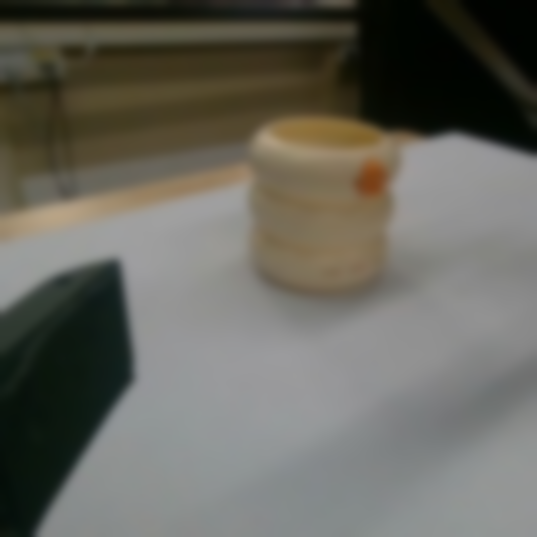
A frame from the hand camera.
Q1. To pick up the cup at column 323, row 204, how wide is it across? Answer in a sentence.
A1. It's about 3.8 in across.

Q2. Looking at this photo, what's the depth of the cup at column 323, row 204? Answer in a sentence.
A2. I'd say 11.9 in.

